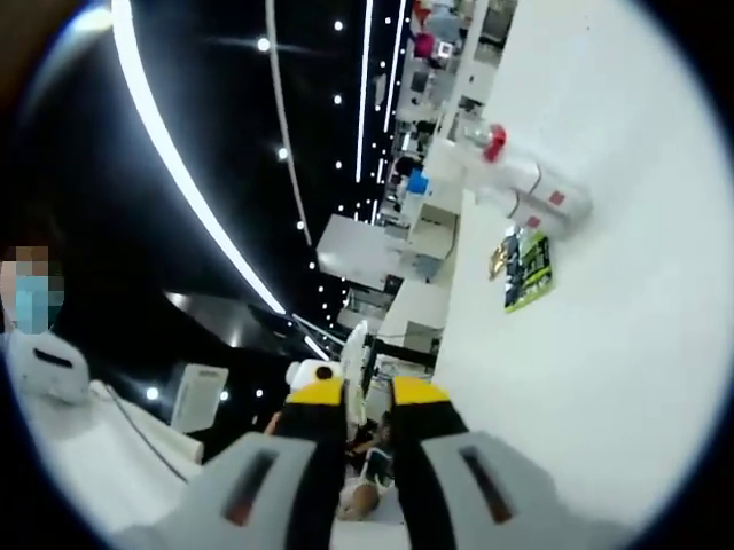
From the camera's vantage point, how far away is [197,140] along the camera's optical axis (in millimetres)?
1649

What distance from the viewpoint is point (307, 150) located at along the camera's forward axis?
11.750 ft

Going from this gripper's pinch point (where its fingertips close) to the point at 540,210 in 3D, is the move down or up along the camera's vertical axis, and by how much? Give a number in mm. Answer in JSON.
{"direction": "up", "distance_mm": 122}

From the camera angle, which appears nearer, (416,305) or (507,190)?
(507,190)

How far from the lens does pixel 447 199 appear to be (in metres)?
2.806

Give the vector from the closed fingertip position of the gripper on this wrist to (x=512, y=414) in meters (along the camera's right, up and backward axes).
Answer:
(0.155, -0.110, -0.078)

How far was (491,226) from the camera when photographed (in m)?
0.475

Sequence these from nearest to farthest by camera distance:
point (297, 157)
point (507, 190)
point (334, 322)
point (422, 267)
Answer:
point (507, 190), point (297, 157), point (422, 267), point (334, 322)

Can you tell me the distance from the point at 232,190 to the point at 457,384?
2.970 metres

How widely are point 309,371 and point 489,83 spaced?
2298mm

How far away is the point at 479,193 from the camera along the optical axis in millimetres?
239

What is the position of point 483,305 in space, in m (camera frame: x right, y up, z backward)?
(0.215, -0.063, -0.412)

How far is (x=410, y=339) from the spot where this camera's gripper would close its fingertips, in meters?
2.119

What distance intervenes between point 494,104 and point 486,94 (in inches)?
57.60

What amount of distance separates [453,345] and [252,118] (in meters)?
3.026

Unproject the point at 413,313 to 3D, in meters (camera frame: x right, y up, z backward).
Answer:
(0.390, -0.361, -2.055)

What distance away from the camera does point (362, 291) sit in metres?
5.145

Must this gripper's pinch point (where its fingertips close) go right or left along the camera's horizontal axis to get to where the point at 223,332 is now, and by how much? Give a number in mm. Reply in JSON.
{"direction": "left", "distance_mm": 613}

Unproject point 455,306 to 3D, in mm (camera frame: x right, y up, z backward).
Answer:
(221, -88, -580)

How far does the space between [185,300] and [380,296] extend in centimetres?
457.6

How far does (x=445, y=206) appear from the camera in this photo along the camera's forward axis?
2.916 m

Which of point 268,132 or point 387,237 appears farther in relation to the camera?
point 387,237

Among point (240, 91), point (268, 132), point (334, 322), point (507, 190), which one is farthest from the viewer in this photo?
point (334, 322)

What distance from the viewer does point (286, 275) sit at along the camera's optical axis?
4369 mm

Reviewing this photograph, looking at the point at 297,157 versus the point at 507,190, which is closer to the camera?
the point at 507,190

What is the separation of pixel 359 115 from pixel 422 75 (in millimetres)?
1791

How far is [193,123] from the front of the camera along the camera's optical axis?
1487mm
